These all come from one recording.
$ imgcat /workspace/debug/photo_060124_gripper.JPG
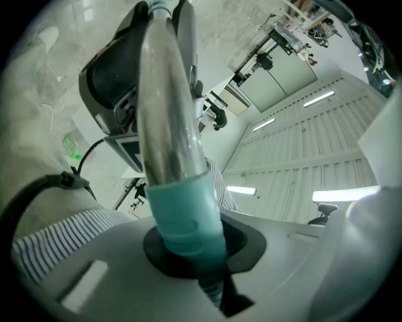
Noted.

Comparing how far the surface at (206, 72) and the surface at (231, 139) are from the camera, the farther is the surface at (231, 139).
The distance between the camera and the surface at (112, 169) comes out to 0.39 meters.
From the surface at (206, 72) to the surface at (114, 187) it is 3.90 meters.
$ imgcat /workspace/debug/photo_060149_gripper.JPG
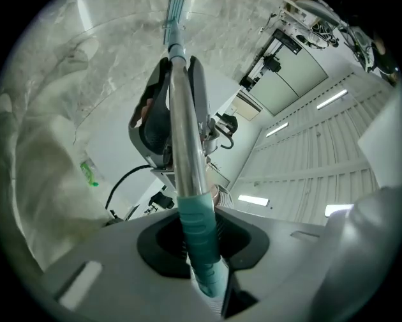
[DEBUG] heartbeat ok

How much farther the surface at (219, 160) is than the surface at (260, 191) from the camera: 1.50 meters.
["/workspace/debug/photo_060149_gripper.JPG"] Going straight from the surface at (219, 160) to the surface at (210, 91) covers 3.42 meters.
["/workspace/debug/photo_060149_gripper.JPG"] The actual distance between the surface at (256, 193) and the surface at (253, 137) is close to 2.95 meters.
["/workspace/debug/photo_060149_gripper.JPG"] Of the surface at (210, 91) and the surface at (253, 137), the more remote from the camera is the surface at (253, 137).
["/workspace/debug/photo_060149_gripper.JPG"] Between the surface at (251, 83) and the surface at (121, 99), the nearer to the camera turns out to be the surface at (121, 99).
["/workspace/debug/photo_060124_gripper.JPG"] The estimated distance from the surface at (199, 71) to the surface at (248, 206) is 2.82 meters.
